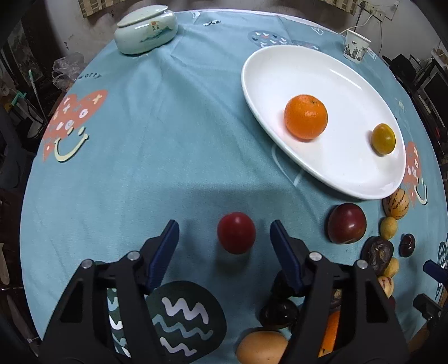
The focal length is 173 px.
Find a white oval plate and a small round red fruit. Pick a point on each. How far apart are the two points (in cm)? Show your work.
White oval plate: at (280, 70), depth ~ 20.3 cm
Small round red fruit: at (237, 237), depth ~ 11.6 cm
Offset in the image plane ~ 20.8 cm
Depth offset = 20.3 - 11.6 = 8.7 cm
Straight-line distance = sqrt(offset in the image plane**2 + depth offset**2) = sqrt(20.8**2 + 8.7**2) = 22.5 cm
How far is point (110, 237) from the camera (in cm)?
13.0
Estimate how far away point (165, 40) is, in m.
0.24
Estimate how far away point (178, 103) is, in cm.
18.4
